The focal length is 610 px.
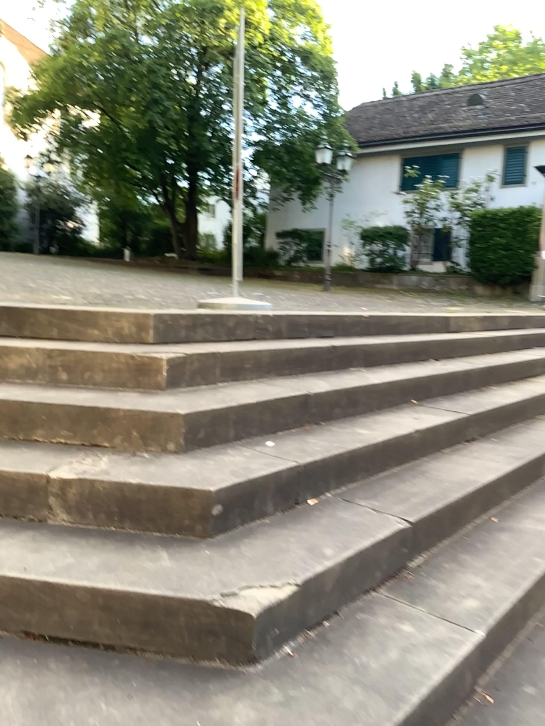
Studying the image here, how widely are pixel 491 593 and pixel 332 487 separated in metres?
0.62

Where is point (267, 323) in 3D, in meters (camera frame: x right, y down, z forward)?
(-0.02, -0.17, 3.33)

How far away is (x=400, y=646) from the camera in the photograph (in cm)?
154

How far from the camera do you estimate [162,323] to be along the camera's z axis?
9.37 feet

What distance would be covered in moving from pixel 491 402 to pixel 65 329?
2.46m

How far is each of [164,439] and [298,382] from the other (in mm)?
973

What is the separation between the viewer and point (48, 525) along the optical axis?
178 cm

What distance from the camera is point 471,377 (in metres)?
3.94

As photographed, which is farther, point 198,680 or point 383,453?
point 383,453

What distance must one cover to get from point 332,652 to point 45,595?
71 cm

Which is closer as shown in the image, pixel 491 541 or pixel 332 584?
pixel 332 584

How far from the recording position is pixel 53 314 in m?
2.82

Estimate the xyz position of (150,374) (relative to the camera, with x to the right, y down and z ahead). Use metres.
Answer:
(-0.49, 0.08, 2.46)

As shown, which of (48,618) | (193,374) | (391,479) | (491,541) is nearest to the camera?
(48,618)

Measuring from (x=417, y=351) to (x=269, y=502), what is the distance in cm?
240

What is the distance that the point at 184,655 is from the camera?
144 centimetres

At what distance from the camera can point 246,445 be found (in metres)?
2.17

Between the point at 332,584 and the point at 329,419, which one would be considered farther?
the point at 329,419

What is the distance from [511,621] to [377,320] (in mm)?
2541

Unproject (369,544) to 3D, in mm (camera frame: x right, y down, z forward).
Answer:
(281, 545, 1748)

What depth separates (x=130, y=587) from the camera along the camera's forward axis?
145 centimetres

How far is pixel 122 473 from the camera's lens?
1815 millimetres

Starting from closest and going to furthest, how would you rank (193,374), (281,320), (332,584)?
1. (332,584)
2. (193,374)
3. (281,320)
